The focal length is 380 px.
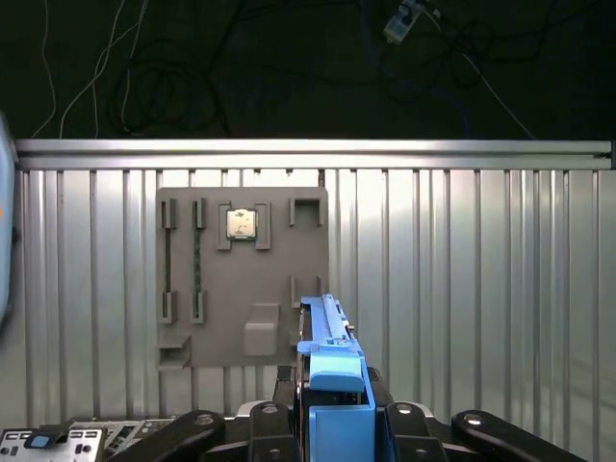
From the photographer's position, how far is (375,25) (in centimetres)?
129.6

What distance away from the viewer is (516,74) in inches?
52.22

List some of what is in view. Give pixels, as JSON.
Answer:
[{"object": "disk", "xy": [326, 328]}]

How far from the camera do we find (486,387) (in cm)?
48.7

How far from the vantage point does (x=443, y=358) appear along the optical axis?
48.4 cm

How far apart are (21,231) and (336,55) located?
1130 millimetres

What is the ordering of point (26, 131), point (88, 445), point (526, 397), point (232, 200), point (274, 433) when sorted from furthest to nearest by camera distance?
point (26, 131), point (526, 397), point (232, 200), point (88, 445), point (274, 433)

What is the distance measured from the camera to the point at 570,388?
493 mm

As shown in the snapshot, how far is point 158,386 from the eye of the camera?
1.530 ft

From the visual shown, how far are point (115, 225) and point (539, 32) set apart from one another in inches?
60.27

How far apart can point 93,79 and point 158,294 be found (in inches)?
45.05

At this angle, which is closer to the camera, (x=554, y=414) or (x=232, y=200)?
(x=232, y=200)

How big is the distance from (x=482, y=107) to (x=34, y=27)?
154.8 cm

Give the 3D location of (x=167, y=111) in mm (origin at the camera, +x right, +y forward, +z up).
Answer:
(-473, 1277, 421)

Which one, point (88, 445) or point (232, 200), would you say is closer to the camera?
point (88, 445)

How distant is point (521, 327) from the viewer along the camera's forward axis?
48.9 cm

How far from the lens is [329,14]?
1.29 meters

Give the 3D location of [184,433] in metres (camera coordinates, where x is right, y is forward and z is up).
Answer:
(-0.031, 0.094, -0.049)
